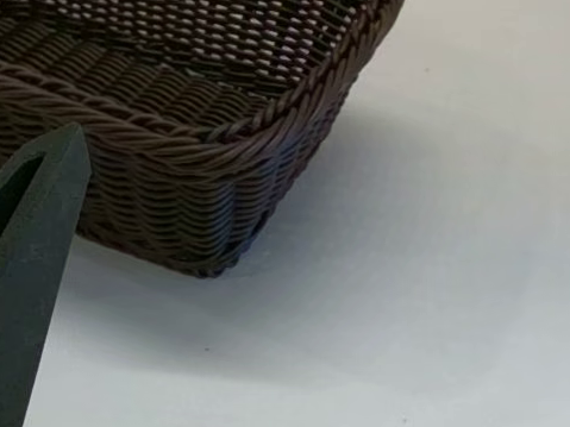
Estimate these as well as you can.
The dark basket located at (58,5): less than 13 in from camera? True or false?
False.
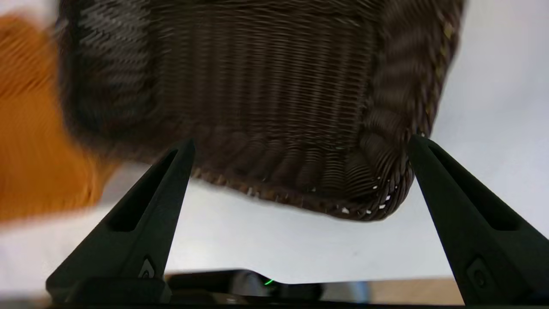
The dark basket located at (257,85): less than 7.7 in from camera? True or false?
False.
